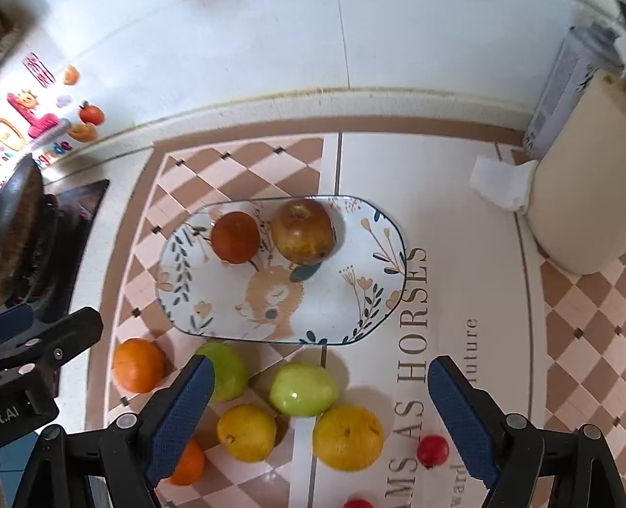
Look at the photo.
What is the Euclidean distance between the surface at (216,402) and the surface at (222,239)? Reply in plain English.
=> It comes to 6.8 inches.
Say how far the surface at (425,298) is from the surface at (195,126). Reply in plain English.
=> About 16.6 inches, straight-line.
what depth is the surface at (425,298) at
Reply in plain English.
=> About 11.4 inches from the camera.
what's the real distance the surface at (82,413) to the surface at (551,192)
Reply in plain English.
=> Best guess: 26.2 inches.
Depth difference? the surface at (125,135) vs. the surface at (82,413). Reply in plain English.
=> Estimated 5.8 inches.
